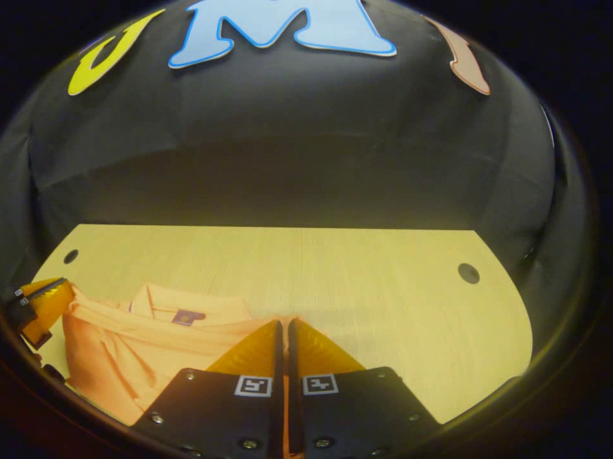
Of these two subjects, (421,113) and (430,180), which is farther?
(430,180)

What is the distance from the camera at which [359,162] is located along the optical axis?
30.4 cm

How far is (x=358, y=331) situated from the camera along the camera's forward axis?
196mm

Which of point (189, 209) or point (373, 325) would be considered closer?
point (373, 325)

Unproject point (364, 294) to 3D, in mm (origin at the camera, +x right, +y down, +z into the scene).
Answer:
(75, 92, 239)

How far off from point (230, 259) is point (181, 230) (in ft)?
0.45

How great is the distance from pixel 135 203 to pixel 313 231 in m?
0.37

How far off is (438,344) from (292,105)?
411mm

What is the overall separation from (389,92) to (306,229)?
0.30 metres

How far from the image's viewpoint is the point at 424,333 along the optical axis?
188mm

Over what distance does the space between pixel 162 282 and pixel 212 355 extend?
0.476 feet

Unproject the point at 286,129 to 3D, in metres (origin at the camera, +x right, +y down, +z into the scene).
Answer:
(-0.026, -0.170, 0.270)

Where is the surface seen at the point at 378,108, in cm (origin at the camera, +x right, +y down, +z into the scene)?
(11.7, -21.1, 25.1)

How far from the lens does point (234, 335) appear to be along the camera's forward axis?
17.1 centimetres

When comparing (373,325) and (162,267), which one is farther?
(162,267)

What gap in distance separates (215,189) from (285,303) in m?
0.24

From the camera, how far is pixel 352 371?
0.07 metres

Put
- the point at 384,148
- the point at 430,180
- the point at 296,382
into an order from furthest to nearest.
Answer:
the point at 430,180 → the point at 384,148 → the point at 296,382

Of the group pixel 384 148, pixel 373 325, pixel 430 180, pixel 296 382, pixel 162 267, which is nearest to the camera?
pixel 296 382

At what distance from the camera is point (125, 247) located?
268 millimetres

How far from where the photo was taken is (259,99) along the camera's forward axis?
0.24 m

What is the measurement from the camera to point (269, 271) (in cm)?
26.3

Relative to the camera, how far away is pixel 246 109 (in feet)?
0.81
